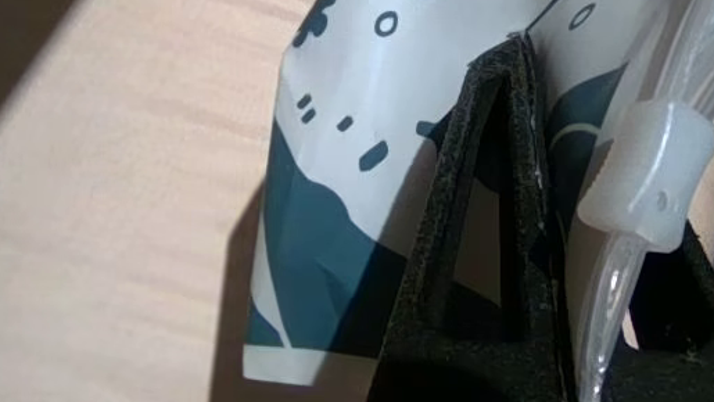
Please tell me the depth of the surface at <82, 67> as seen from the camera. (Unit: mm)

around 245 millimetres

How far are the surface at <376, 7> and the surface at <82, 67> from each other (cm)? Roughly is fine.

around 13 centimetres

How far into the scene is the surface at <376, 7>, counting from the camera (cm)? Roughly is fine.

around 14 centimetres

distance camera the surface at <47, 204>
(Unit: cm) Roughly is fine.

around 23 centimetres

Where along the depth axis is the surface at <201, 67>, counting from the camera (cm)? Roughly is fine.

around 25 centimetres

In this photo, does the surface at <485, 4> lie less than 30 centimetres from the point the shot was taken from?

yep

